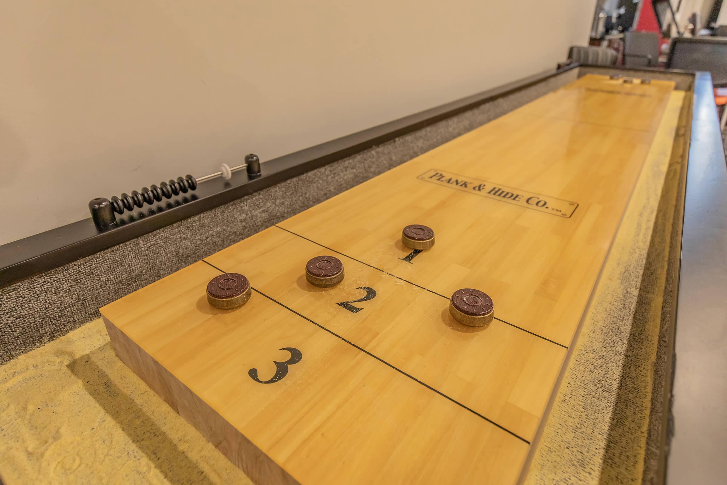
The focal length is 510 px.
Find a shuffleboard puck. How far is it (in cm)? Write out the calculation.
Pixel: (472, 307)
Endpoints: (449, 299), (493, 315)
Apparent size = sqrt((493 - 449)**2 + (315 - 299)**2) = 47 px
Actual size ~ 5.7 cm
Depth = focal length * actual size / apparent size = 510 * 5.7 / 47 = 61.9 cm
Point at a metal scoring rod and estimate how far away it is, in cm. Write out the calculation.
Pixel: (161, 191)
Endpoints: (91, 214), (259, 161)
Apparent size = sqrt((259 - 91)**2 + (214 - 161)**2) = 176 px
Actual size ~ 27.1 cm
Depth = focal length * actual size / apparent size = 510 * 27.1 / 176 = 78.5 cm
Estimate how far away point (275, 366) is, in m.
0.57
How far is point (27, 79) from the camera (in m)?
0.72
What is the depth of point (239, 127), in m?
1.03
